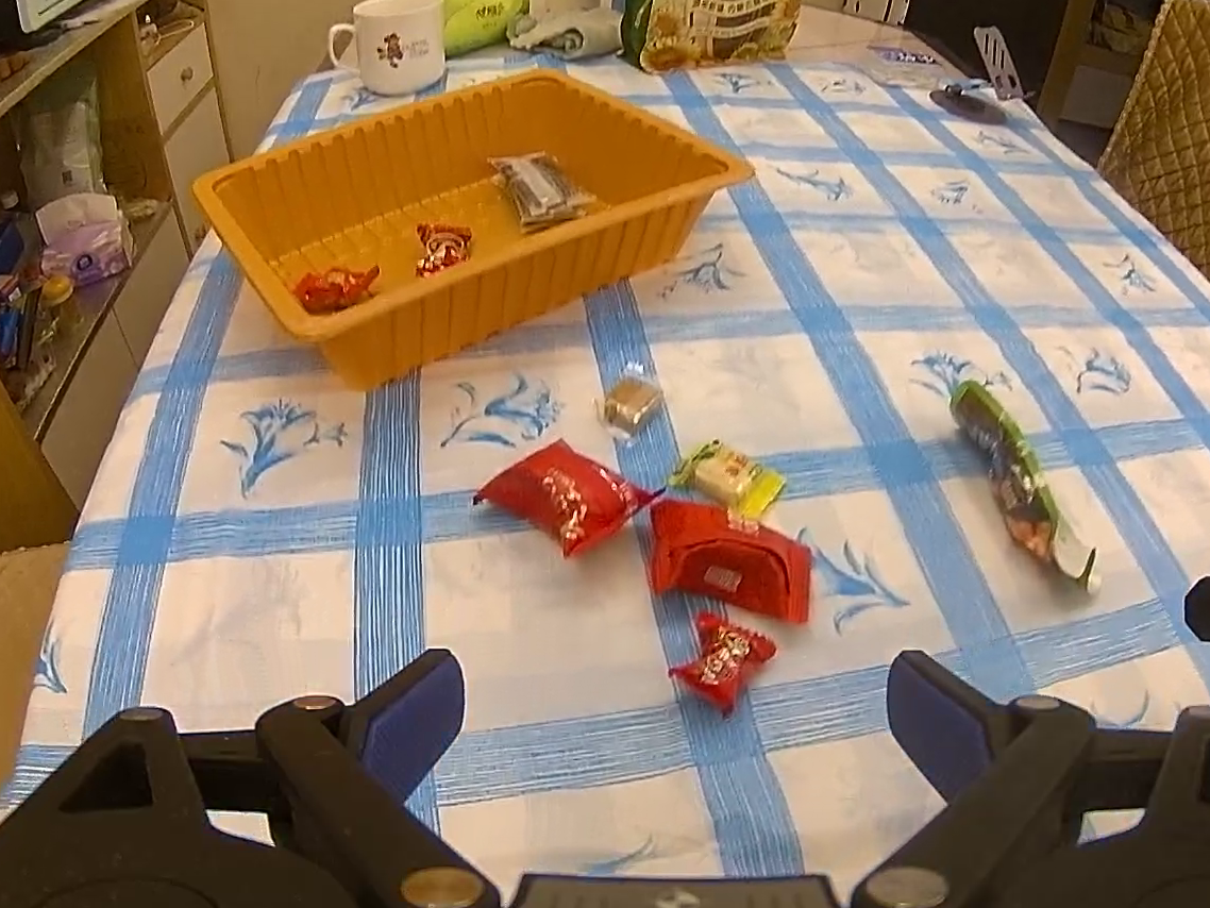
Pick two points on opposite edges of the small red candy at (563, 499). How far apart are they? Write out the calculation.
Actual size ≈ 3.3 cm
Endpoints: (545, 531), (588, 458)
Size in the image = sqrt((588 - 545)^2 + (531 - 458)^2) = 85 px
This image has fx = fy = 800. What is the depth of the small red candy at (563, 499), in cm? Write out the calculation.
Distance from the camera = focal length * actual size / size in the image = 800 * 3.3 / 85 = 31.1 cm
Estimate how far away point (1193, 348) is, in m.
0.484
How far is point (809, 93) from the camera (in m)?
0.710
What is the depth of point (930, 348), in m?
0.439
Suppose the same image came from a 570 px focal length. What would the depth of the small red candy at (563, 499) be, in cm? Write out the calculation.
Distance from the camera = focal length * actual size / size in the image = 570 * 3.3 / 85 = 22.1 cm
